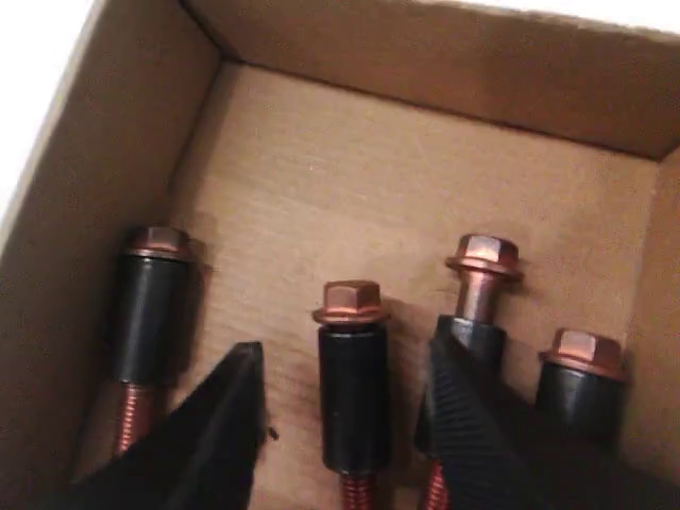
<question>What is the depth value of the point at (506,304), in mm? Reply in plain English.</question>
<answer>The range from the camera to the point at (506,304) is 139 millimeters.</answer>
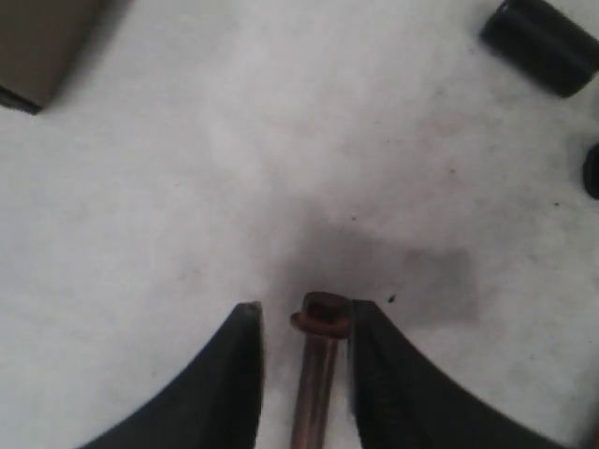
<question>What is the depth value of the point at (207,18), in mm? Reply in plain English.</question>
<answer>The range from the camera to the point at (207,18) is 150 millimeters.</answer>
